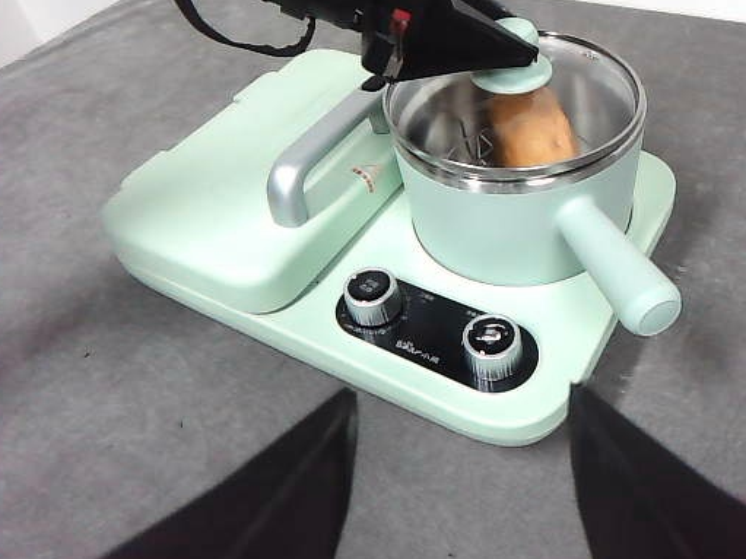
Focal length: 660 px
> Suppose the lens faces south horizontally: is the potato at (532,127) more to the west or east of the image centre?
west
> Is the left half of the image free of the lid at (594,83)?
yes
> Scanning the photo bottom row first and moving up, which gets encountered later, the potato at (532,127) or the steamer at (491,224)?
the potato
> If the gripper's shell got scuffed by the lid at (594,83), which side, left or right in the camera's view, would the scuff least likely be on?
left
